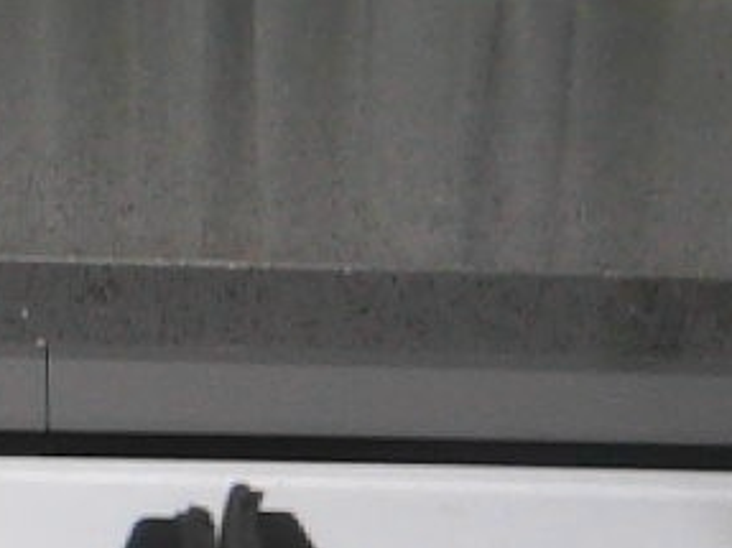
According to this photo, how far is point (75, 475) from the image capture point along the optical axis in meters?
0.536

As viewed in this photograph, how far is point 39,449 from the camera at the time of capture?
55.8 centimetres

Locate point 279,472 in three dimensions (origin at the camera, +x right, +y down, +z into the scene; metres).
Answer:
(-0.038, 0.088, 0.552)

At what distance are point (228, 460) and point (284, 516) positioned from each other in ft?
1.495

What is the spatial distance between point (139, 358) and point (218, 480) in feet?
0.213

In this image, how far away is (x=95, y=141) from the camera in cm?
66.0

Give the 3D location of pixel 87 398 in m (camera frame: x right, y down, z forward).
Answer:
(-0.123, 0.056, 0.545)

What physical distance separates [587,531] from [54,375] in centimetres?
23.5

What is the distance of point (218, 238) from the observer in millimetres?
544

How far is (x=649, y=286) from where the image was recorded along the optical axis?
1.778 ft

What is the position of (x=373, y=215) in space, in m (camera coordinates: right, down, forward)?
(0.003, -0.027, 0.586)

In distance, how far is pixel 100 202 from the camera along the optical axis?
57.4cm

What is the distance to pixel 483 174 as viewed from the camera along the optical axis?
2.142 feet

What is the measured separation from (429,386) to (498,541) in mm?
77

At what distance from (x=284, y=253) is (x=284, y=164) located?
4.86 inches

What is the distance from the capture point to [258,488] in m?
0.537

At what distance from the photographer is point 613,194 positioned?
2.073 ft

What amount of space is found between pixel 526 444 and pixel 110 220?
214mm
